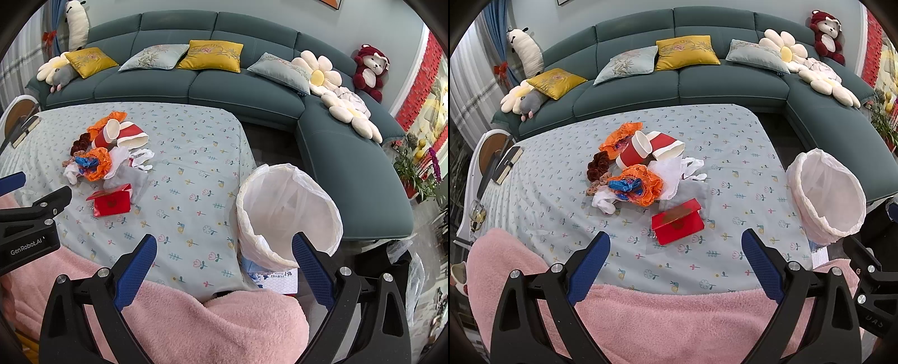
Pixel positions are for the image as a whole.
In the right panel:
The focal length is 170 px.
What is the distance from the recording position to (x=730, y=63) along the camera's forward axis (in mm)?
911

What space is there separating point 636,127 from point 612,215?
0.274 m

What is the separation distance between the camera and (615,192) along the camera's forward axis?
340 millimetres

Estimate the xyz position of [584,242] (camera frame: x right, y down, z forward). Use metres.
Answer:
(-0.188, 0.127, 0.311)

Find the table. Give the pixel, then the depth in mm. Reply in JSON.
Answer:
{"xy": [730, 157], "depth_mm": 406}

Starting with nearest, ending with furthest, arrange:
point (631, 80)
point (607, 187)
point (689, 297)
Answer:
1. point (689, 297)
2. point (607, 187)
3. point (631, 80)

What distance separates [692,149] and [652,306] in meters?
0.362

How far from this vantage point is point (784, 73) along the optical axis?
2.538 feet

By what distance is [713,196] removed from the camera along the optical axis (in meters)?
0.348

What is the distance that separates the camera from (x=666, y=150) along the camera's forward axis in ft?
1.281

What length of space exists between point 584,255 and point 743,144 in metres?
0.439

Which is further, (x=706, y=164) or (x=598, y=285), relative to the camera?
(x=706, y=164)

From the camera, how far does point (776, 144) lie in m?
1.013

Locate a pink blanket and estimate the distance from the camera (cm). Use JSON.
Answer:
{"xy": [674, 322], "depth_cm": 20.1}

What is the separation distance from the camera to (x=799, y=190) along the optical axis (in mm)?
296

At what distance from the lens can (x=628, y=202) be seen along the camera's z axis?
0.360 m

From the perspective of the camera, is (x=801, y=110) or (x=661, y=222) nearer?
(x=661, y=222)

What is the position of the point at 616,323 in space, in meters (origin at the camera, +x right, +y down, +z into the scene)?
(-0.094, 0.229, 0.197)

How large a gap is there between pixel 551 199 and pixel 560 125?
861mm
